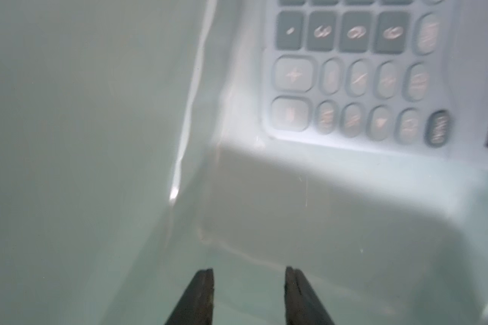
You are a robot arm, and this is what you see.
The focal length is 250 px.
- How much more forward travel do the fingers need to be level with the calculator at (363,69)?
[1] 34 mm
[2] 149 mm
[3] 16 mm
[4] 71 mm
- 4
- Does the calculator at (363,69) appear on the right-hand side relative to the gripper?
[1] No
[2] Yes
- 2
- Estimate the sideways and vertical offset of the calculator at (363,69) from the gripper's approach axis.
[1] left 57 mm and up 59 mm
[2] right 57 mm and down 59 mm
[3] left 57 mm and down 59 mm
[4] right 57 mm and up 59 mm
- 4
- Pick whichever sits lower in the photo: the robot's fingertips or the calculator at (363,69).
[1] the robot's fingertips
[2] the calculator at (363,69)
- 1
